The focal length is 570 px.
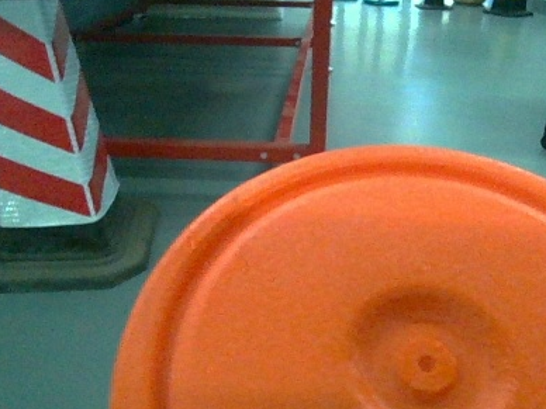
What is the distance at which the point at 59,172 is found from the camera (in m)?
1.109

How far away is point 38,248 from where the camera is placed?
115.3cm

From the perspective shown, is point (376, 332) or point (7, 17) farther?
point (7, 17)

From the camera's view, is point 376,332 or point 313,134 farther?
point 313,134

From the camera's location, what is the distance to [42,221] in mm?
1133

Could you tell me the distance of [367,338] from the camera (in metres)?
0.073

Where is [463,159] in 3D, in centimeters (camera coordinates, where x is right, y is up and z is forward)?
(2.5, 0.6, 7.4)

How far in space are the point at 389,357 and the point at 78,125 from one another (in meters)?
1.127

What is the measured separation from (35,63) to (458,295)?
1100 millimetres

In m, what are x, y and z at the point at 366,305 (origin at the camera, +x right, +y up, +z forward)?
(0.012, -0.013, 0.074)

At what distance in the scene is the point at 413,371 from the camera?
7.0 cm

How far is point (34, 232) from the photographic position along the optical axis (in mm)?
1144

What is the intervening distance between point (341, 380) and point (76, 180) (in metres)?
1.117

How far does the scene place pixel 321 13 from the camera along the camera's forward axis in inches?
49.31

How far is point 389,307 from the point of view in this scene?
0.073 meters

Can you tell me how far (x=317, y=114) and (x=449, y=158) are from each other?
51.68 inches
